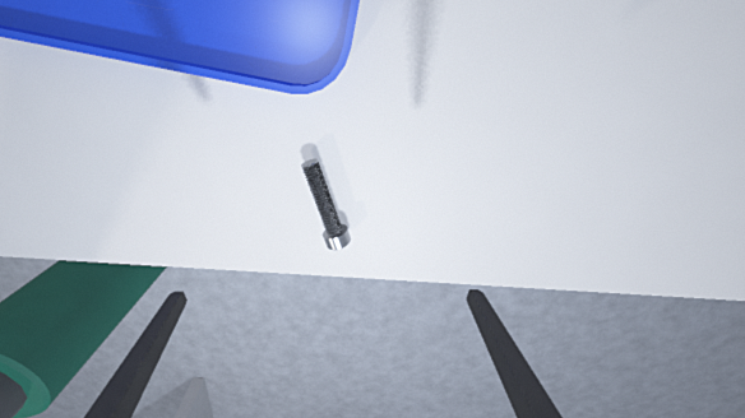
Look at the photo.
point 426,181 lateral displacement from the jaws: right: 5.4 cm
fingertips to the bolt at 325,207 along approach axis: 6.8 cm
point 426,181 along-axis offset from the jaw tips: 7.9 cm
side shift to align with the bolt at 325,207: left: 0.2 cm
